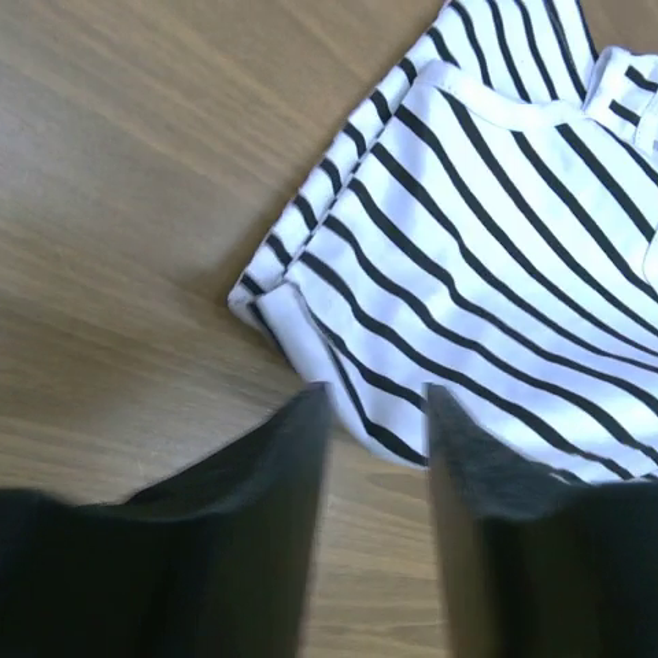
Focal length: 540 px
**Question:** In order to align with the striped fabric at [550, 257], should the arm translate left or right?
**Answer:** right

**Question:** how far ahead of the gripper tips is the striped fabric at [550, 257] along its axis
**Answer:** 11.0 centimeters

